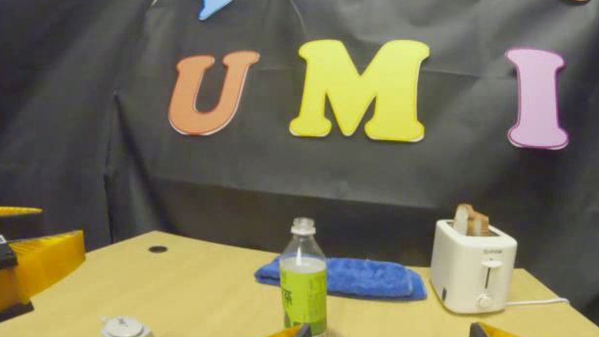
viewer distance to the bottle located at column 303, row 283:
0.37 m
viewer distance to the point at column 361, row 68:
0.81 m
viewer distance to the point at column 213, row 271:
0.70 m
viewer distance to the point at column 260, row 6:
0.97 m
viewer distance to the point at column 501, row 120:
0.62 m
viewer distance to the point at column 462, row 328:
0.40 m
